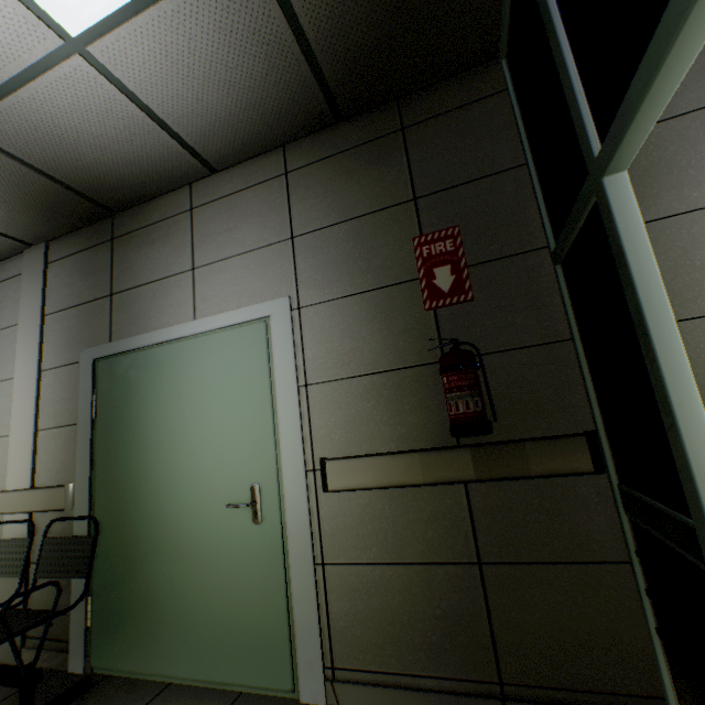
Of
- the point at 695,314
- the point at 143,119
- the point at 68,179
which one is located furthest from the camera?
the point at 68,179

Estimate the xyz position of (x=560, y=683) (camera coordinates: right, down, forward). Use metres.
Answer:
(0.89, 1.41, 1.50)

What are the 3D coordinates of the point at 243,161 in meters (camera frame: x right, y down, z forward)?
(-0.79, -1.38, 2.55)

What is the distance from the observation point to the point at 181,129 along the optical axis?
2.22 meters

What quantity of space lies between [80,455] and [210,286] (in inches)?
62.5

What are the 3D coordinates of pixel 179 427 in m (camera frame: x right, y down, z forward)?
(-1.16, 0.50, 2.36)

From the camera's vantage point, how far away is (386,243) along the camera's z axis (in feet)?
6.85

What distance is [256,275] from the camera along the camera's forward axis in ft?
7.77

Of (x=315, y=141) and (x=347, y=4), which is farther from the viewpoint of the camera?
(x=315, y=141)

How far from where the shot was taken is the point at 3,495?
110 inches

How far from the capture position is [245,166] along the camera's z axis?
8.37ft

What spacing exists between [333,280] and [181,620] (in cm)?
225

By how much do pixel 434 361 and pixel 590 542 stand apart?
1.05m

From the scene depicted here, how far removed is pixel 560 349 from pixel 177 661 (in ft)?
9.11

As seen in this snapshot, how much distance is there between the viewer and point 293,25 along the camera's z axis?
68.7 inches

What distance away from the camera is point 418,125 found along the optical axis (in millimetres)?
2141

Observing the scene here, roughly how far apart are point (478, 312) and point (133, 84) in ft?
7.31

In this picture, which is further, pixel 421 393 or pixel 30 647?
pixel 30 647

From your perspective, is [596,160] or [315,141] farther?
[315,141]

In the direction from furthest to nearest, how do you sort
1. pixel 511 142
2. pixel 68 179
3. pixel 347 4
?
pixel 68 179
pixel 511 142
pixel 347 4

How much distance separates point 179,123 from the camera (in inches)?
85.7

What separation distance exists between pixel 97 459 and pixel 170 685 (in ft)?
4.89

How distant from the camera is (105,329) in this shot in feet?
9.09
